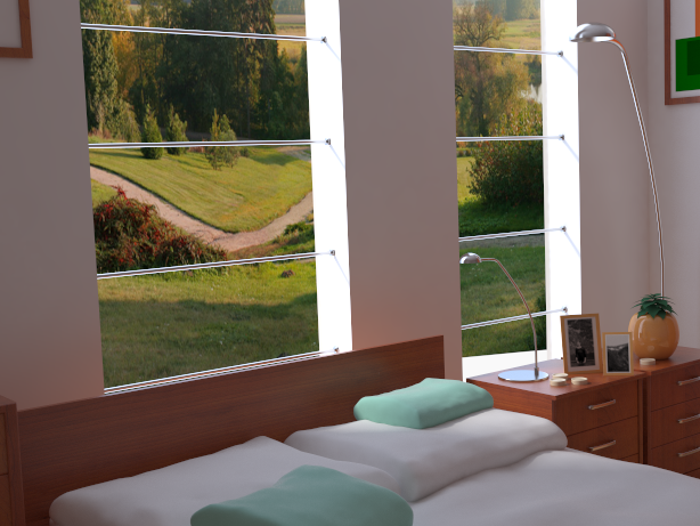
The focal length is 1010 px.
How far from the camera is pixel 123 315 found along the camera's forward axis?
5.15 m

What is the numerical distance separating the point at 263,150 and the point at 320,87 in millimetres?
2095

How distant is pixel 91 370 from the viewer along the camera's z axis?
9.31ft

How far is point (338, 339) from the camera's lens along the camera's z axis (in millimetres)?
3469

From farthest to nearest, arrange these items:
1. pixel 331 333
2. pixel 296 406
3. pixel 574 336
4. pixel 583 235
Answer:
1. pixel 583 235
2. pixel 331 333
3. pixel 574 336
4. pixel 296 406

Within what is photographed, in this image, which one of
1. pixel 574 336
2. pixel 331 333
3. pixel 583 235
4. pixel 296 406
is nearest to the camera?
pixel 296 406

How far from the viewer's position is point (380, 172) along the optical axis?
136 inches

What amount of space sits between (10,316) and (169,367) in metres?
2.64

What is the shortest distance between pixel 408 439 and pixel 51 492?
3.00 ft

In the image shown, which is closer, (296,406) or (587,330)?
(296,406)

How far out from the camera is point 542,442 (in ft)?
9.09

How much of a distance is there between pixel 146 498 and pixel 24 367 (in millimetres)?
651

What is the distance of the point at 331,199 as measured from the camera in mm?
3429

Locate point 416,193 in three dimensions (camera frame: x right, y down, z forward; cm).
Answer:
(23, -24, 355)

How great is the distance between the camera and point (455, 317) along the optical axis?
12.1 ft

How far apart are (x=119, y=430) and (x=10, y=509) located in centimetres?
39

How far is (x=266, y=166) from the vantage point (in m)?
5.50

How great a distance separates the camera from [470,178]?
5.95m

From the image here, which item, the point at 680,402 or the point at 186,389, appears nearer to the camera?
the point at 186,389

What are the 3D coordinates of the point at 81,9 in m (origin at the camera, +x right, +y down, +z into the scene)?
(-1.31, -1.23, 4.94)

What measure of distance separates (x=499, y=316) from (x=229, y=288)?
168 cm

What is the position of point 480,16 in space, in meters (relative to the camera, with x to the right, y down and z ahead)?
(0.76, -1.43, 5.89)
